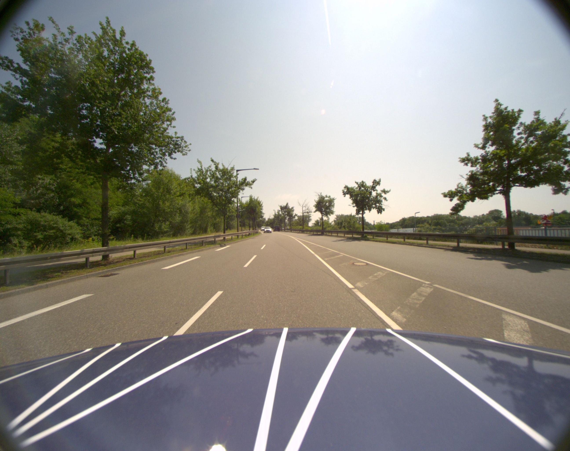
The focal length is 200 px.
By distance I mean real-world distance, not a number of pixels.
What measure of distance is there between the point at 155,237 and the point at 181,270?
15.5m

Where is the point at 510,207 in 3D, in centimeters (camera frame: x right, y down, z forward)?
(1023, -90, 911)

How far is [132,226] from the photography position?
19166 mm

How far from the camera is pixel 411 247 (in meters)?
13.1

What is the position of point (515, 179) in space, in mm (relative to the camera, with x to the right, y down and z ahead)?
(10691, -2240, 9317)

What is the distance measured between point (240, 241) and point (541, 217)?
39858mm

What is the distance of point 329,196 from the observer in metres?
34.0

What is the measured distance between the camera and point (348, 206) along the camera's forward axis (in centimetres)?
2245

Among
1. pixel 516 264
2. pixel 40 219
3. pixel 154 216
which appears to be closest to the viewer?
pixel 516 264

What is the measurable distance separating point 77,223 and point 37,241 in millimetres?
4501

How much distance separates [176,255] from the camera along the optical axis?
11.5 meters

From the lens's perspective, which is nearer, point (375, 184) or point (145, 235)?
point (145, 235)

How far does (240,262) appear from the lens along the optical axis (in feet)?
31.8

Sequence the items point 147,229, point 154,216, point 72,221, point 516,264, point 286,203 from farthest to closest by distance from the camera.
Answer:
point 286,203, point 154,216, point 147,229, point 72,221, point 516,264

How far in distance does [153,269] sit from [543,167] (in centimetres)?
1698

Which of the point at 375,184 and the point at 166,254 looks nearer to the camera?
the point at 166,254

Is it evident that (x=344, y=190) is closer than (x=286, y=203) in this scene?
Yes

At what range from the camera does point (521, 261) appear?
7624 mm

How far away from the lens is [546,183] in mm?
7793

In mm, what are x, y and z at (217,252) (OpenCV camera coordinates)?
(-4536, 1673, 13302)

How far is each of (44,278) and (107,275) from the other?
66.0 inches

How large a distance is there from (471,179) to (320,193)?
23360mm

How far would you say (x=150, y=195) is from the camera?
19.9m
